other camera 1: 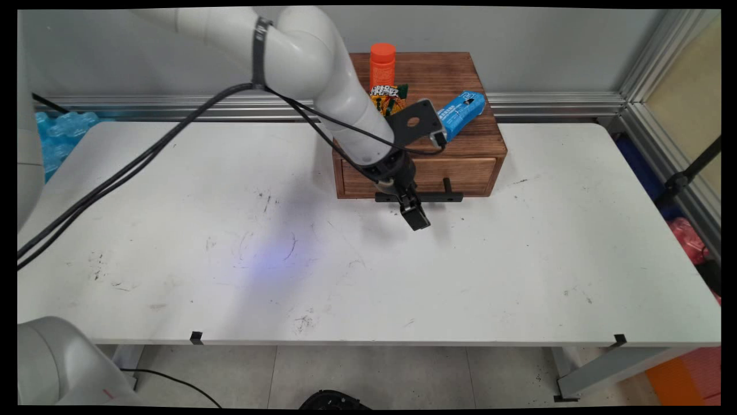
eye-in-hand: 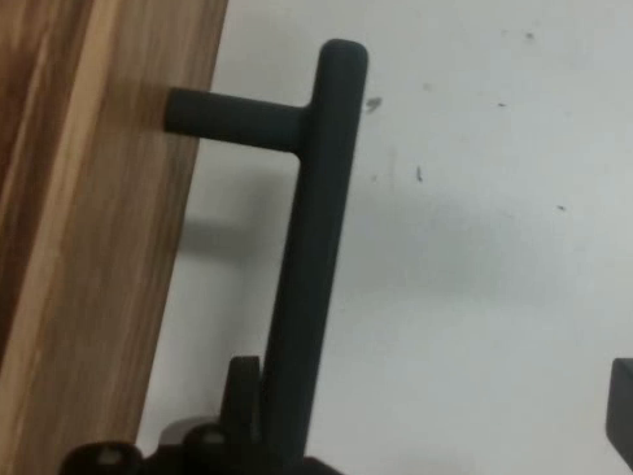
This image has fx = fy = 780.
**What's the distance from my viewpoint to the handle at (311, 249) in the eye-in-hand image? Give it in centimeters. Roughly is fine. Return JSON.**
{"result_cm": 22}

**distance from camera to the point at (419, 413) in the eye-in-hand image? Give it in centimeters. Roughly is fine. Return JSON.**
{"result_cm": 28}

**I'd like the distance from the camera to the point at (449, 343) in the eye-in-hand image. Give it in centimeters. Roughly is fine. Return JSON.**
{"result_cm": 28}

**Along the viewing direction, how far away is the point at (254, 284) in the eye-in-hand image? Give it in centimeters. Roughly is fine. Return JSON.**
{"result_cm": 29}

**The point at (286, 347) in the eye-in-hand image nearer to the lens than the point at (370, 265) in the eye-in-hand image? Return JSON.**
{"result": true}

